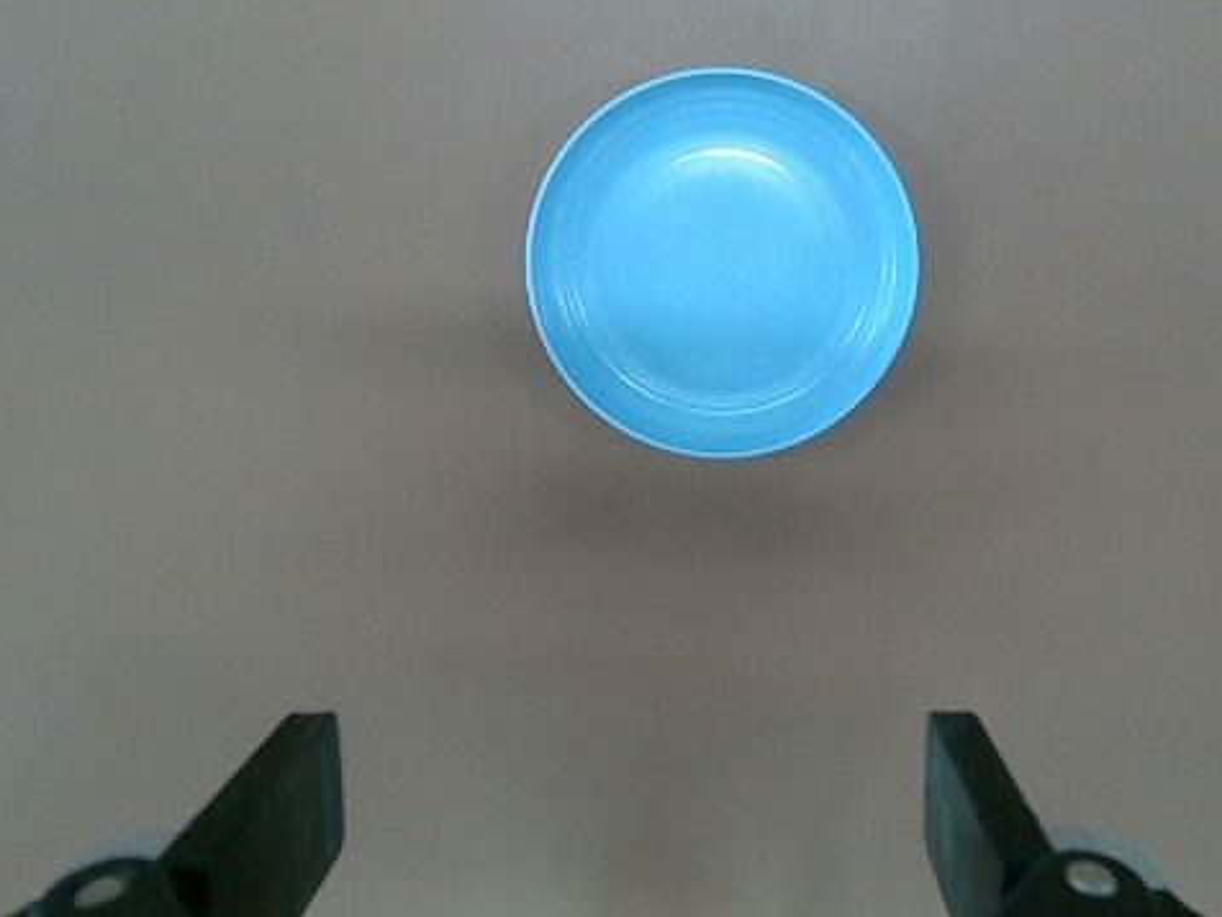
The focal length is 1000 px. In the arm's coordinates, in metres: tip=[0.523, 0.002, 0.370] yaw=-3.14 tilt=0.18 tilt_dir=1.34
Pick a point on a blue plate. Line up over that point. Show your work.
Blue plate: at (722, 263)
Spot straight below the gripper: (707, 296)
Gap right in the image: about 0.008 m
Gap up in the image: about 0.017 m
Image right, in the arm's axes = (cos(yaw), sin(yaw)) = (cos(-3.14), sin(-3.14)) = (-1.000, -0.002)
Image up, in the arm's axes = (-sin(yaw), cos(yaw)) = (0.002, -1.000)
Move = gap right * image right + gap up * image up = 0.008 * (-1.000, -0.002) + 0.017 * (0.002, -1.000) = (-0.008, -0.017) m
Goal = tip + move = (0.523, 0.002) + (-0.008, -0.017) = (0.515, -0.015) m
Distance to move = sqrt((-0.008)^2 + (-0.017)^2) = 0.019 m
Already lined up (within 0.02 m)? 0.019 < 0.02, so yes
